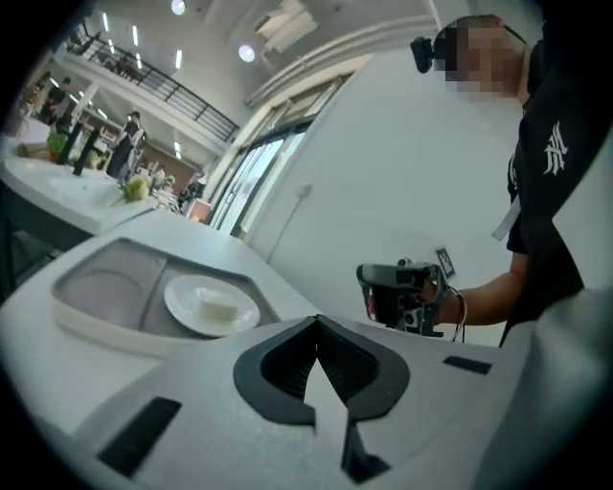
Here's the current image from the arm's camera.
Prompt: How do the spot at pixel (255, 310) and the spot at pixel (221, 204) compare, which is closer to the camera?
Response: The spot at pixel (255, 310).

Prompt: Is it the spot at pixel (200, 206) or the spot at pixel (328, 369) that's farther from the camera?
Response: The spot at pixel (200, 206).

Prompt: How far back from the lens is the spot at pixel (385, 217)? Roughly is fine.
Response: Approx. 61 centimeters.

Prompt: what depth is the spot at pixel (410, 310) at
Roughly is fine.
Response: Approx. 20 centimeters.

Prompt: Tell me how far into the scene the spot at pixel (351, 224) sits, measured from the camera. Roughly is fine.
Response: Approx. 70 centimeters.

